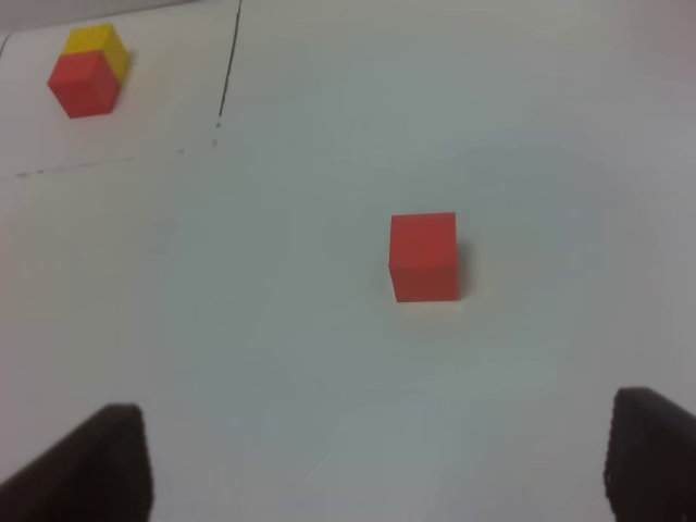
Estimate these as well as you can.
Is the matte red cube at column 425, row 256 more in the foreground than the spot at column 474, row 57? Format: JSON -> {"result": true}
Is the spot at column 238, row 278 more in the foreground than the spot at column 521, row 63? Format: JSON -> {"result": true}
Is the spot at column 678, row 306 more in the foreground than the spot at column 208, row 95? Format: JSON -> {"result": true}
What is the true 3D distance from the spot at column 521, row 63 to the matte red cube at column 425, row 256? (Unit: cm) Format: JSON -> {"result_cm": 25}
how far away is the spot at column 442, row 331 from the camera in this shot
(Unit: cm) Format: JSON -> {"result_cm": 41}
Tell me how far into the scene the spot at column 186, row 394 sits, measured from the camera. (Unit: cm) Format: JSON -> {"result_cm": 41}
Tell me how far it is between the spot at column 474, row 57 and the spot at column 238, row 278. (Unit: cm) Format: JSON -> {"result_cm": 28}
